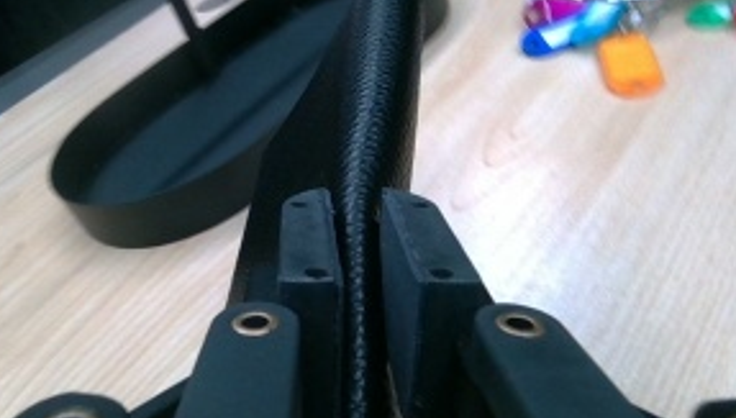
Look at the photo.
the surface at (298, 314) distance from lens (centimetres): 7.7
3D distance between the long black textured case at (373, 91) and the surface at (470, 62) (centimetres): 17.8
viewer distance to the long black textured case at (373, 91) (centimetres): 15.9
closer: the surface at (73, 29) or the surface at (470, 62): surface at (470, 62)
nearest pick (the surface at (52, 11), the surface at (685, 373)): surface at (685, 373)
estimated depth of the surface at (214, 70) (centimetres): 39.2
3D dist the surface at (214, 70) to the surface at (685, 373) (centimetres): 33.4
